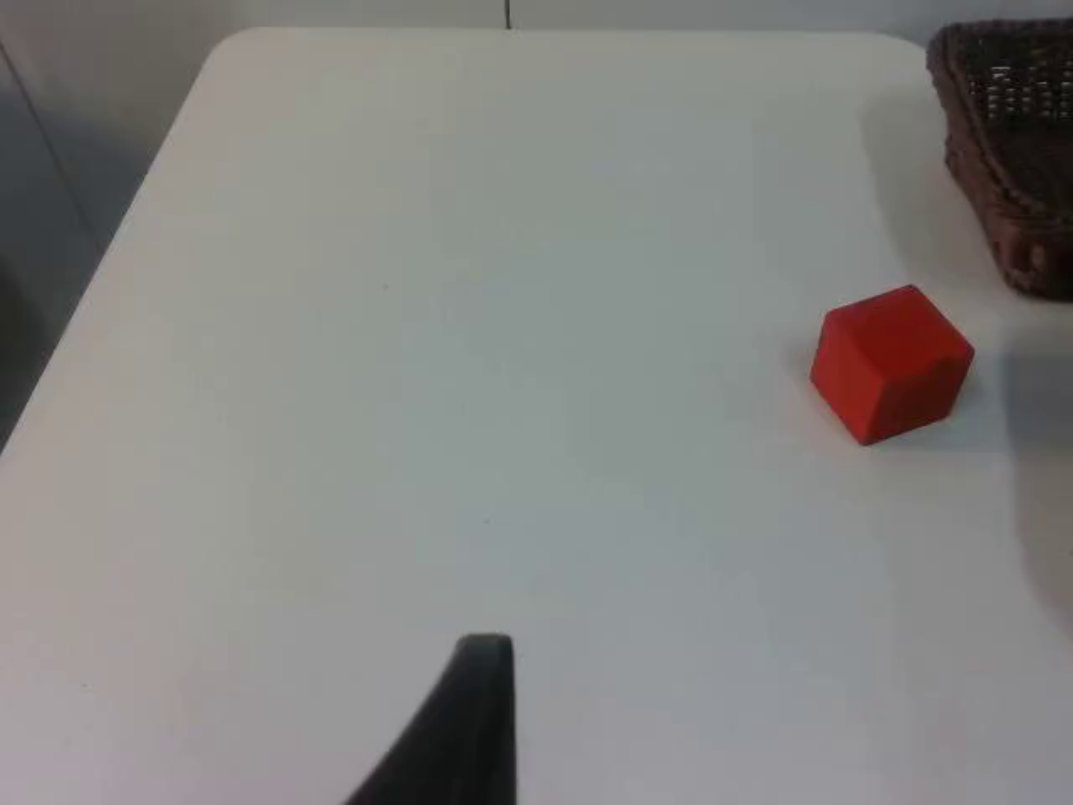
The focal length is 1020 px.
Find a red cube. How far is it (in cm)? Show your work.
Pixel: (889, 363)
Endpoints: (816, 389), (964, 338)
Apparent size = sqrt((964 - 816)^2 + (389 - 338)^2) = 157 px
Actual size: about 7.3 cm
Depth = focal length * actual size / apparent size = 1020 * 7.3 / 157 = 47.4 cm
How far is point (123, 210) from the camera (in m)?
0.912
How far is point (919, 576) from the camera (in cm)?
45.1
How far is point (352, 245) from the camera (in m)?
0.604
